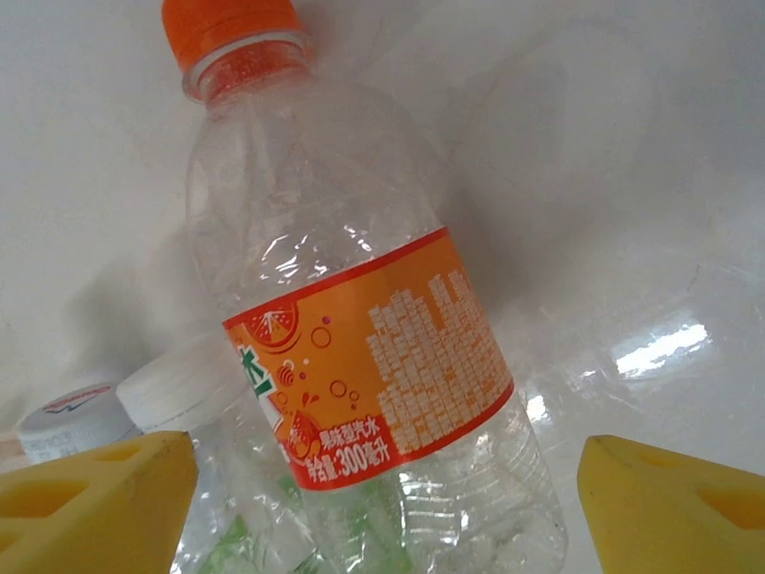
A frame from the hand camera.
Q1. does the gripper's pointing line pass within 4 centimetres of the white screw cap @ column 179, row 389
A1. no

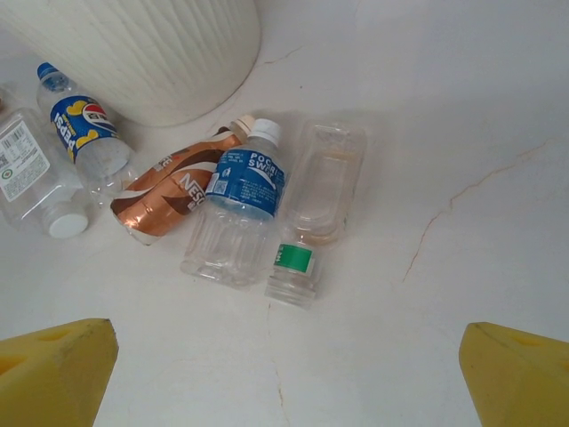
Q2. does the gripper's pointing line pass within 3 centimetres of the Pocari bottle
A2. no

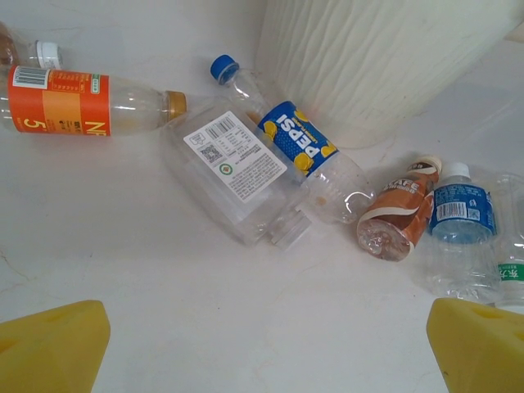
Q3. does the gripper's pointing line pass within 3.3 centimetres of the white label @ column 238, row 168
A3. no

